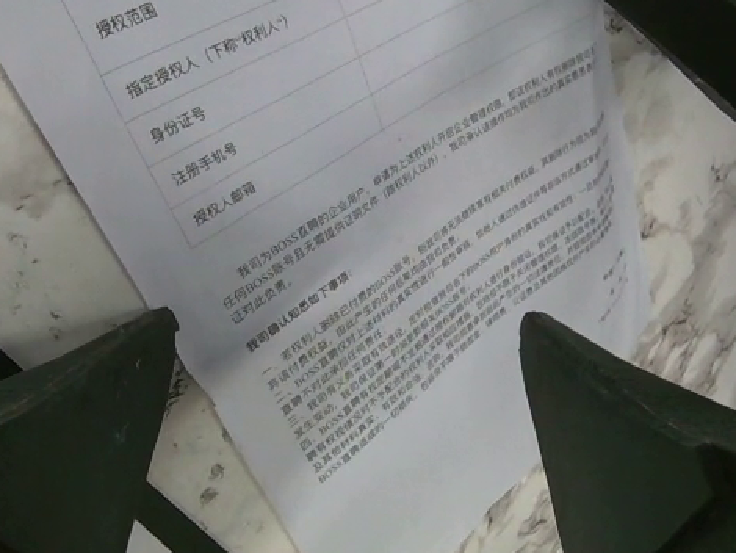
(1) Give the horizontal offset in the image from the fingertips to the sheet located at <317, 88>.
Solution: left: 0.8 cm
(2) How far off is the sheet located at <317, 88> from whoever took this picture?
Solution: about 16.7 cm
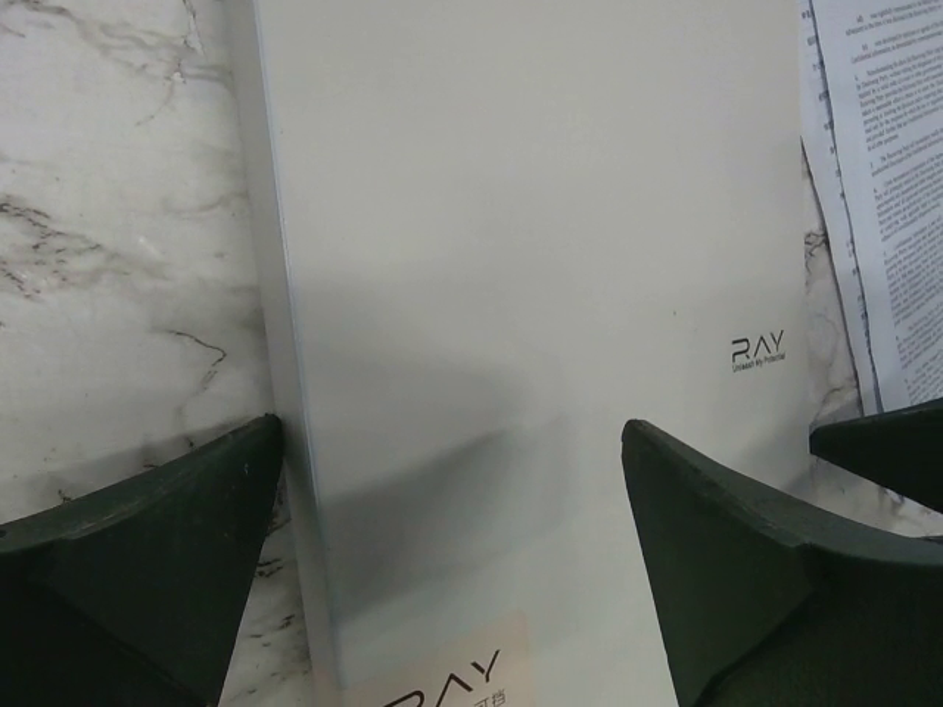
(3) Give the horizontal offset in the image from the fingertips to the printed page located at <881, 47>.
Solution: right: 21.6 cm
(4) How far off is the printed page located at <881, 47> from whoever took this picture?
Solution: about 29.4 cm
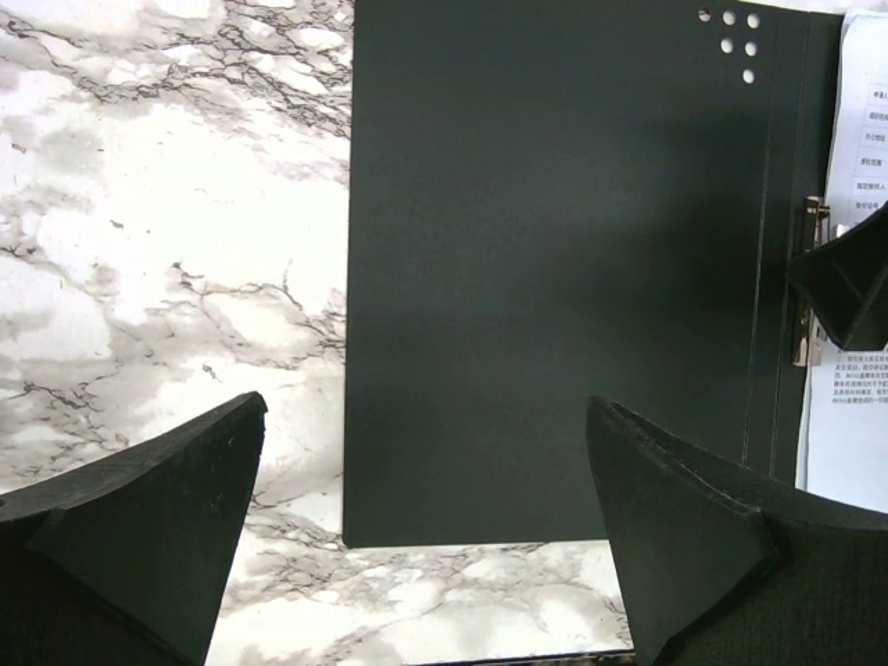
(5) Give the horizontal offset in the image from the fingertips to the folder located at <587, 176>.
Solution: right: 8.2 cm
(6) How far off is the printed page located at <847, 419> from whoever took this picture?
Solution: about 33.1 cm
